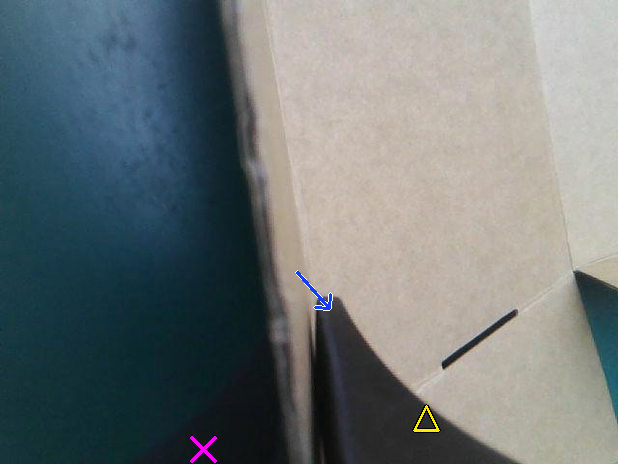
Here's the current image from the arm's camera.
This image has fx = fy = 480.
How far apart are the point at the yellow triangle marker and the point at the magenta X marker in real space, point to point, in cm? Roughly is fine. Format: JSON {"answer_cm": 3}
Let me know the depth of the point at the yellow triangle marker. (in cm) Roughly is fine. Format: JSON {"answer_cm": 7}
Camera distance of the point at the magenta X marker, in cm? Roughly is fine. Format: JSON {"answer_cm": 6}
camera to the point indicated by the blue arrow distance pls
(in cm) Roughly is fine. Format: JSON {"answer_cm": 11}
